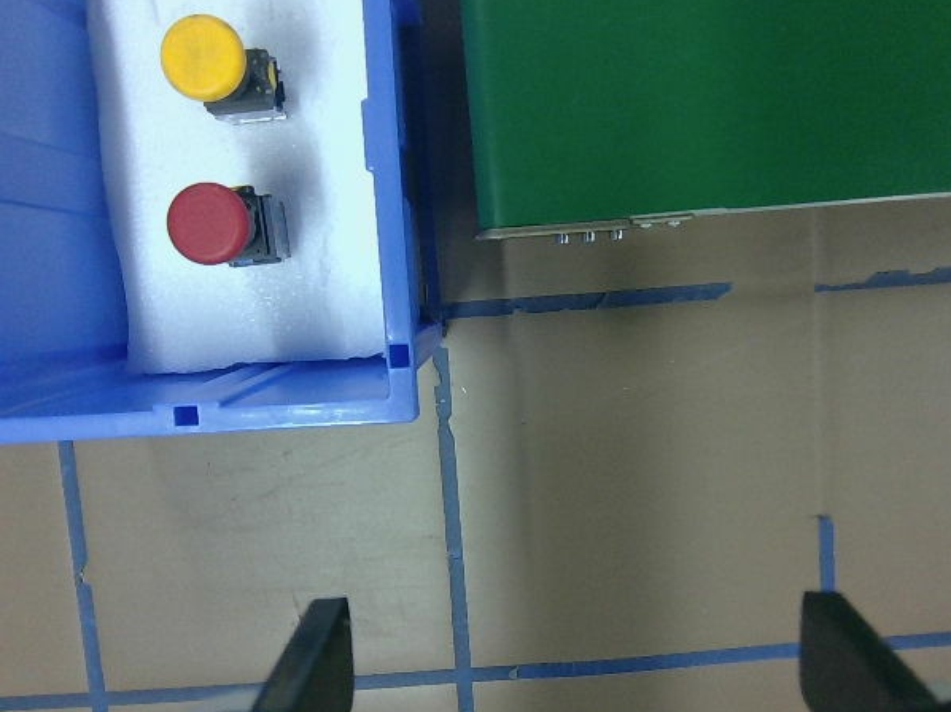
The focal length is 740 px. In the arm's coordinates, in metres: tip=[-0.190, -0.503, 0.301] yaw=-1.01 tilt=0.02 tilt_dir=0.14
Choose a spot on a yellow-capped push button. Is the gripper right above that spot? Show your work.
Yellow-capped push button: at (202, 54)
Where the gripper would land: (530, 399)
Offset right in the picture ≈ -0.153 m
Offset up in the picture ≈ 0.179 m
Picture right, in the arm's axes = (cos(yaw), sin(yaw)) = (cos(-1.01), sin(-1.01)) = (0.532, -0.847)
Picture up, in the arm's axes = (-sin(yaw), cos(yaw)) = (0.847, 0.532)
Move = offset right · picture right + offset up · picture up = -0.153 · (0.532, -0.847) + 0.179 · (0.847, 0.532) = (0.070, 0.225) m
Goal = tip + move = (-0.190, -0.503) + (0.070, 0.225) = (-0.120, -0.278) m
Distance to move = √(0.070² + 0.225²) = 0.236 m
Lined up (within 0.02 m)? 0.236 ≥ 0.02, so no
